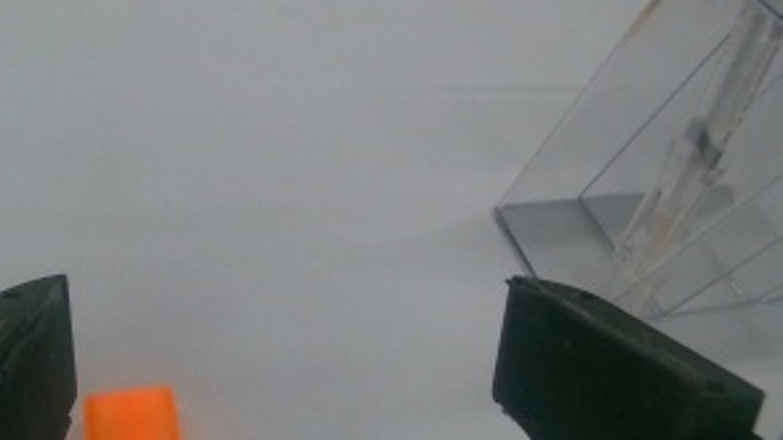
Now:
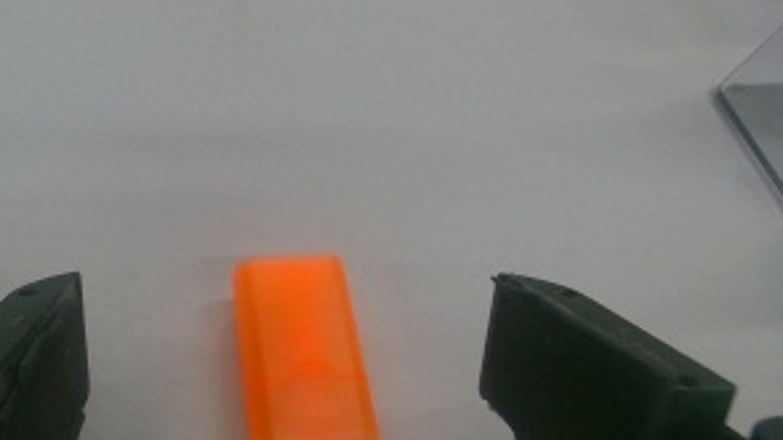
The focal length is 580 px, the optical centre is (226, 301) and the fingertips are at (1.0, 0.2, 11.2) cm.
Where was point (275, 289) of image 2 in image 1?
[114, 417]
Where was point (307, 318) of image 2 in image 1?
out of view
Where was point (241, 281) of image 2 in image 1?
[87, 410]
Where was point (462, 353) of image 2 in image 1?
out of view
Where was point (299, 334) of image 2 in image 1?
out of view
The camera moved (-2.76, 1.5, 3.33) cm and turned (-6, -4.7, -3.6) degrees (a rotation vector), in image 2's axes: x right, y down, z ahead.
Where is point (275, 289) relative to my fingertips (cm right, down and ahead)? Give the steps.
Match in image 1: (114, 417)
Lens distortion: small
With the camera's turn undone = (114, 417) rotated by (6, 4.7, 3.6) degrees = (159, 348)
Shift in x = 159 - 275 = -116 px
Pixels from centre = 159 - 226 = -67 px
Depth = (focal length · move right - pixels from centre · move ahead) / shift = (580 · (-2.76) - (-67) · 3.33) / (-116) = (-1600.8 - (-223.11)) / (-116) = -1377.69 / (-116) = 11.9 cm
Right of the camera = (x - centre x) · depth / focal length = (275 - 226) · 11.9 / 580 = 1.0 cm
Down from the camera = (y - centre y) · depth / focal length = (289 - 301) · 11.9 / 580 = -0.2 cm
Offset = (right, down, depth) - fingertips = (1.0, -0.2, 11.9) - (1.0, 0.2, 11.2) = (0.0, -0.4, 0.7) cm
Is that point where the fingertips would close? maybe
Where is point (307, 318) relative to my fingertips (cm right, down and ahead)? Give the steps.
Match in image 1: out of view, so can't triangulate
Depth by eye ≈ 11.7 cm
Right of the camera = (x - centre x) · depth / focal length = (307 - 226) · 11.7 / 580 = 1.6 cm
Down from the camera = (y - centre y) · depth / focal length = (318 - 301) · 11.7 / 580 = 0.3 cm
Offset = (right, down, depth) - fingertips = (1.6, 0.3, 11.7) - (1.0, 0.2, 11.2) = (0.6, 0.1, 0.5) cm
Is that point where the fingertips would close? yes
